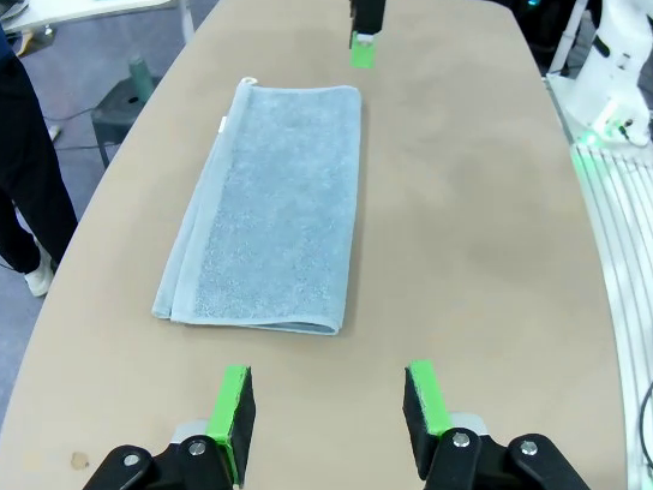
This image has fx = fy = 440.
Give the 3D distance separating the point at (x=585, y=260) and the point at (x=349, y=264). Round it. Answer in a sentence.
I get 27 centimeters.
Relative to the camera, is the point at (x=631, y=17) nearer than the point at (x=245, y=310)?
no
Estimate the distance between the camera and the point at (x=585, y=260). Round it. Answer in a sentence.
It's about 43 centimeters away.
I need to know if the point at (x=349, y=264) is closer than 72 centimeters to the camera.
yes
